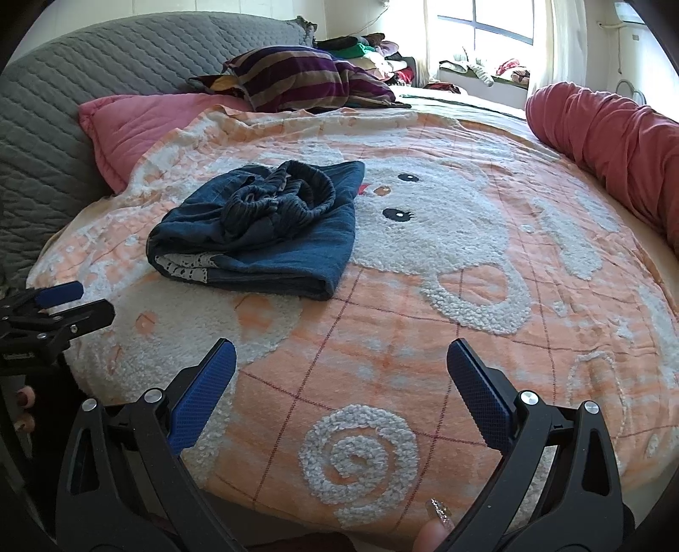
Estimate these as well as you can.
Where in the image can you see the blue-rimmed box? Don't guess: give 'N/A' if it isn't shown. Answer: N/A
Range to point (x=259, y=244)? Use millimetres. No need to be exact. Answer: Approximately 217 mm.
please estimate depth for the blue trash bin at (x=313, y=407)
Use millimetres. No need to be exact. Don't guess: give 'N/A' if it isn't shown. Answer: N/A
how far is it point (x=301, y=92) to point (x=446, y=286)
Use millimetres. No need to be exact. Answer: Approximately 714 mm.
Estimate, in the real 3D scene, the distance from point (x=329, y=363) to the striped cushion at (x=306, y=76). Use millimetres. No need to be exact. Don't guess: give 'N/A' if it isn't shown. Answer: Approximately 781 mm.
